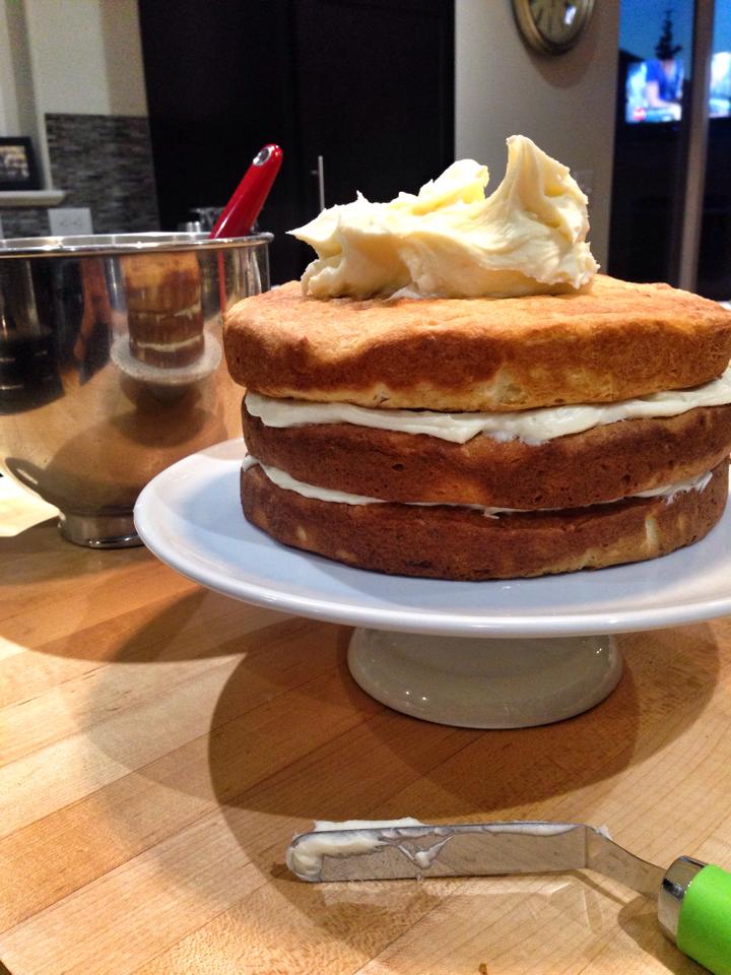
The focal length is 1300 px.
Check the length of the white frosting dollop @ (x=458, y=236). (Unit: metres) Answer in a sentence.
The maximum extent of the white frosting dollop @ (x=458, y=236) is roughly 0.12 m.
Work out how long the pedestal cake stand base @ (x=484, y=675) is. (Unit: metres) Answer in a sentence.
The physical length of the pedestal cake stand base @ (x=484, y=675) comes to roughly 0.11 m.
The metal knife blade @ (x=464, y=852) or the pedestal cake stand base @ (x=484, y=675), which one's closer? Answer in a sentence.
For the pedestal cake stand base @ (x=484, y=675) versus the metal knife blade @ (x=464, y=852), closer to the camera is the metal knife blade.
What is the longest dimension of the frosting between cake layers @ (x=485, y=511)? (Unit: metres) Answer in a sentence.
The actual length of the frosting between cake layers @ (x=485, y=511) is close to 0.19 m.
